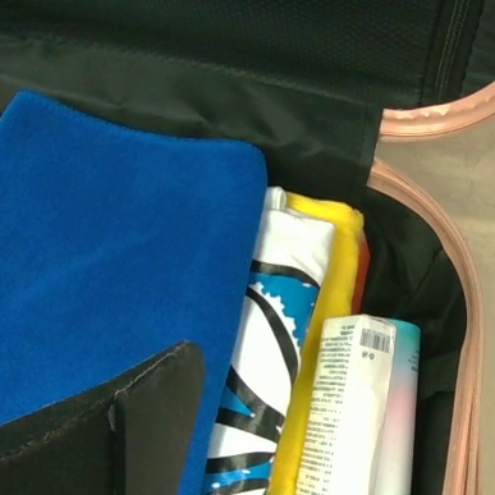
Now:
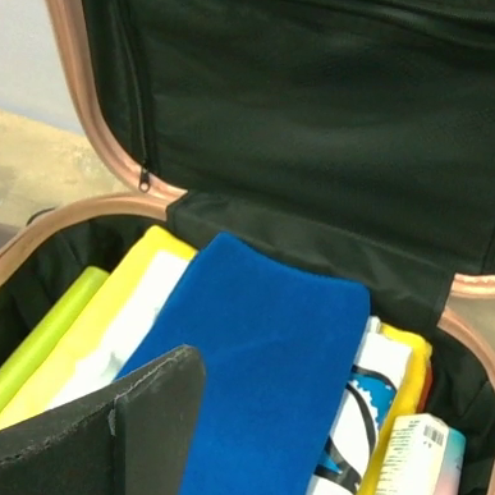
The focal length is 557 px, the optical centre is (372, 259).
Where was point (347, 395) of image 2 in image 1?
[249, 306]
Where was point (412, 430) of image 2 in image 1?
[346, 339]
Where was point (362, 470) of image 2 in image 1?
[284, 405]
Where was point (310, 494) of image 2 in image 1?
[214, 451]
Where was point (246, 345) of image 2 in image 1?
[89, 259]
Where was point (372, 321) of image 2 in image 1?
[273, 195]
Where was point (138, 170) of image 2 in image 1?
out of view
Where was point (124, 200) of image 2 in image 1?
out of view
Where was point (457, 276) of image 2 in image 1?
[386, 113]
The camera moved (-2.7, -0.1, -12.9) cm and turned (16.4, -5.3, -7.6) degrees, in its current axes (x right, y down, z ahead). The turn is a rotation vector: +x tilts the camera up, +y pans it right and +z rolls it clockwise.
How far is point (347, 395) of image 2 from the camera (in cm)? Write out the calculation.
In image 1: (249, 306)
Lens distortion: small
Without the rotation = (249, 306) rotated by (-16.4, 5.3, 7.6) degrees = (280, 458)
Parallax in x = 280 - 347 = -67 px
Pixels from centre = 280 - 372 = -92 px
Depth = (focal length * move right - pixels from centre * move ahead) / parallax = (557 * (-2.7) - (-92) * (-12.9)) / (-67) = (-1503.9 - 1186.8) / (-67) = -2690.7 / (-67) = 40.2 cm
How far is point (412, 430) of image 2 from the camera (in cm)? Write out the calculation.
In image 1: (346, 339)
Lens distortion: small
Without the rotation = (346, 339) rotated by (-16.4, 5.3, 7.6) degrees = (375, 512)
Parallax in y = 512 - 430 = 82 px
Pixels from centre = 512 - 259 = 253 px
Depth = (focal length * move down - pixels from centre * move ahead) / parallax = (557 * (-0.1) - 253 * (-12.9)) / 82 = (-55.7 - (-3263.7)) / 82 = 3208 / 82 = 39.1 cm
